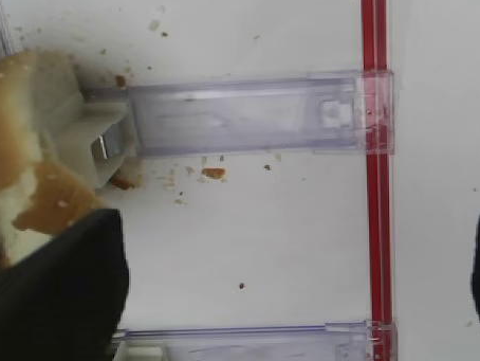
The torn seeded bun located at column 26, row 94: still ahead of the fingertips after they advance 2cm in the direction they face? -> yes
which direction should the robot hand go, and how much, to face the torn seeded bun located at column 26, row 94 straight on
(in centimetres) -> left by 8.4, up by 1.9
